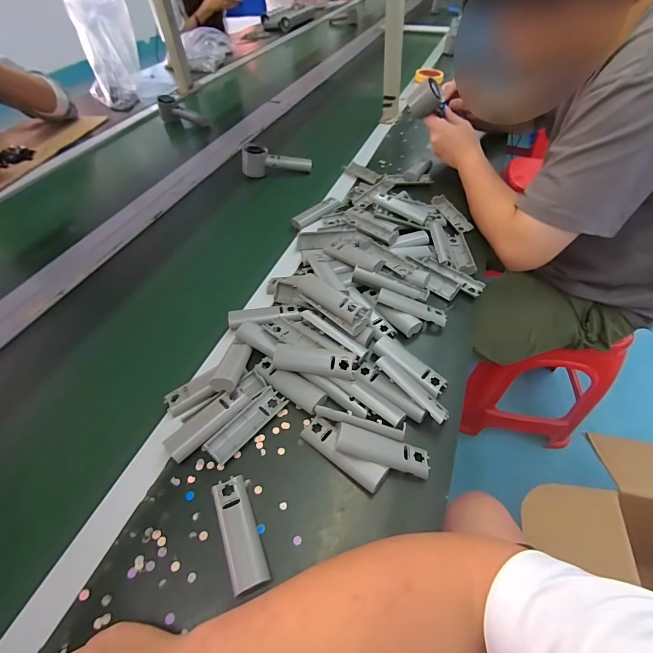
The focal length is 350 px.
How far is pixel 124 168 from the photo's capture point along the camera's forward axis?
4.824 ft

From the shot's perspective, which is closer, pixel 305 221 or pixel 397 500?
pixel 397 500

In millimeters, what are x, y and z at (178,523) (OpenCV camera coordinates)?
(-150, 201, 361)

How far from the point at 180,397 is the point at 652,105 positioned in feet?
2.411

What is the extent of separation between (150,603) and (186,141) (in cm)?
126.9

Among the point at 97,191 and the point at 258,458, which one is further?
the point at 97,191

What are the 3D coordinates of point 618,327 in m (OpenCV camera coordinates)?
(0.633, 0.002, 0.770)

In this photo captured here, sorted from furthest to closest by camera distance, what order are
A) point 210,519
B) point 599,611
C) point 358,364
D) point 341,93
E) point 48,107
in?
1. point 341,93
2. point 48,107
3. point 358,364
4. point 210,519
5. point 599,611

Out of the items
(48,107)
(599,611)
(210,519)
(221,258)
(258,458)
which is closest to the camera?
(599,611)

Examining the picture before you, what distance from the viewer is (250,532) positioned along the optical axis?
0.349m

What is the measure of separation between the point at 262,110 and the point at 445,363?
1.082m

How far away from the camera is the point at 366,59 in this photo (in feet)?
4.613

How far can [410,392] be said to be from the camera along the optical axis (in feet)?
1.407

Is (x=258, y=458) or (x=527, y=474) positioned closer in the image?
(x=258, y=458)

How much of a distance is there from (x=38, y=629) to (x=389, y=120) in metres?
1.238

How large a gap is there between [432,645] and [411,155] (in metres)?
0.943

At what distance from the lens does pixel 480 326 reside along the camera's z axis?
788 mm

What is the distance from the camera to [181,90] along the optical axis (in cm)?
129.5

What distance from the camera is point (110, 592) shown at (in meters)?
0.327

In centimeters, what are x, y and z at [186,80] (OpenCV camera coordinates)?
(-51.0, -89.2, 128.8)

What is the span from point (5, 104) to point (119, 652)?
149.1 cm

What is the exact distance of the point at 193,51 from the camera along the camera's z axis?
148.5 centimetres

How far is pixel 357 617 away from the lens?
255 millimetres
